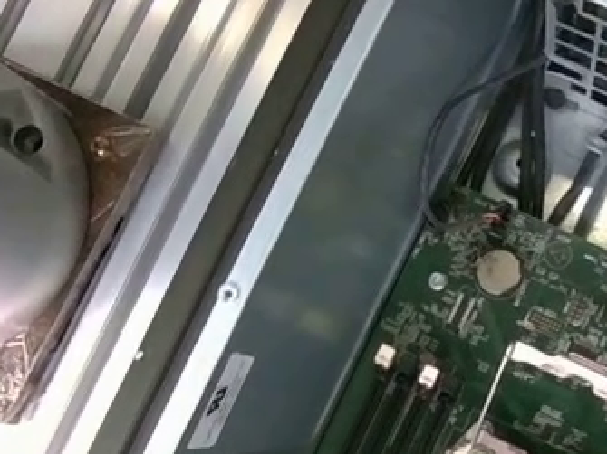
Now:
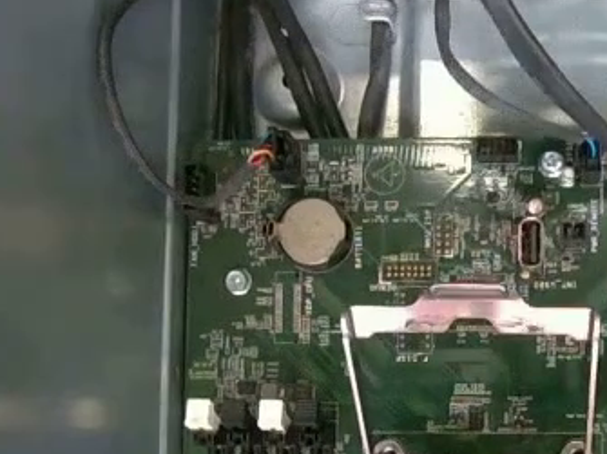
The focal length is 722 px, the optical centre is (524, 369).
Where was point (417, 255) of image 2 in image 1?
[555, 315]
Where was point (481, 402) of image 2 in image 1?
[554, 423]
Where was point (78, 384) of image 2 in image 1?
[339, 313]
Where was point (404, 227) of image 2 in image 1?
[555, 293]
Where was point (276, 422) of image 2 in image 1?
[430, 381]
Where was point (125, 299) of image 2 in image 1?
[376, 268]
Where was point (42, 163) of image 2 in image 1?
[386, 187]
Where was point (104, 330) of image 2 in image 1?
[361, 285]
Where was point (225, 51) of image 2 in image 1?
[488, 125]
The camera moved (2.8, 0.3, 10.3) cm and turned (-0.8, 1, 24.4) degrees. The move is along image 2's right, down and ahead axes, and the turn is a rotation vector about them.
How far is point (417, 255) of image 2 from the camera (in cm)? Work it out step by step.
In image 1: (555, 315)
Lens distortion: small
Without the rotation = (555, 315) rotated by (0.8, -1, -24.4) degrees = (516, 300)
Parallax in x = 516 - 417 = 99 px
Pixels from centre = 516 - 524 = -8 px
Depth = (focal length * move right - pixels from centre * move ahead) / parallax = (722 * 2.8 - (-8) * 10.3) / 99 = (2021.6 - (-82.4)) / 99 = 2104 / 99 = 21.3 cm
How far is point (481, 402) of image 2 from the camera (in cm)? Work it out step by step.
In image 1: (554, 423)
Lens distortion: small
Without the rotation = (554, 423) rotated by (0.8, -1, -24.4) degrees = (559, 399)
Parallax in x = 559 - 481 = 78 px
Pixels from centre = 559 - 524 = 35 px
Depth = (focal length * move right - pixels from centre * move ahead) / parallax = (722 * 2.8 - 35 * 10.3) / 78 = (2021.6 - 360.5) / 78 = 1661.1 / 78 = 21.3 cm
